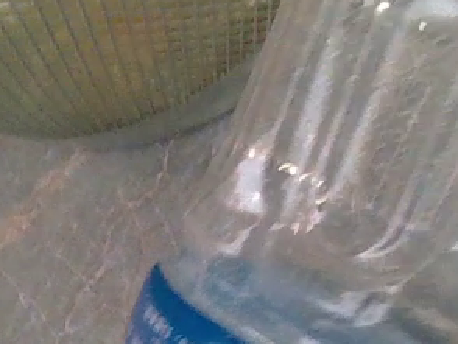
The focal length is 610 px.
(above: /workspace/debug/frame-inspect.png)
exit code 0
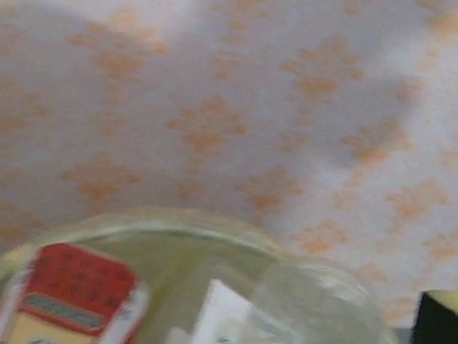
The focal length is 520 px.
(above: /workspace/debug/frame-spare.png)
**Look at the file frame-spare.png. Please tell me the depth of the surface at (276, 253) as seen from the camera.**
323 mm.

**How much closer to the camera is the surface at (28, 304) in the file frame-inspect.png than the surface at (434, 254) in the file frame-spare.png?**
373 mm.

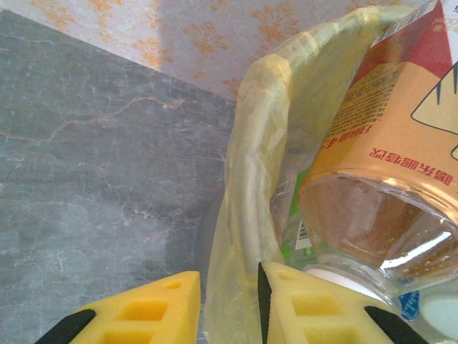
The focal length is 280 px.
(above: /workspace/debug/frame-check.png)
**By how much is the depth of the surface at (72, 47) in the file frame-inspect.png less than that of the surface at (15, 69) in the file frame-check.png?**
273 mm.

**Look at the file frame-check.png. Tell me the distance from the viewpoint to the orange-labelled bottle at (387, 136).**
110 mm.

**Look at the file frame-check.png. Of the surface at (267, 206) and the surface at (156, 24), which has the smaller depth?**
The surface at (267, 206).

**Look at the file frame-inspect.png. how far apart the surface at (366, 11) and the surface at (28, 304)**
134 mm.

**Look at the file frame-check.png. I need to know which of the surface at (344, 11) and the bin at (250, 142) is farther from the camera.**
The surface at (344, 11).

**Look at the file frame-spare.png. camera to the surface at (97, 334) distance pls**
228 mm.

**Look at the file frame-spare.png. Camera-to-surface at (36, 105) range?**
347 mm.

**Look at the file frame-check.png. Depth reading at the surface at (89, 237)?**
344 mm.

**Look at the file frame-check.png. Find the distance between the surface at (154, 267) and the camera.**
352 mm.

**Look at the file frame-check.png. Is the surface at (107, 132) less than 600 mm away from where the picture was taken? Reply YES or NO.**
YES.

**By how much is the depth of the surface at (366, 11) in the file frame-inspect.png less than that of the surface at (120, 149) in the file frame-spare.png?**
261 mm.

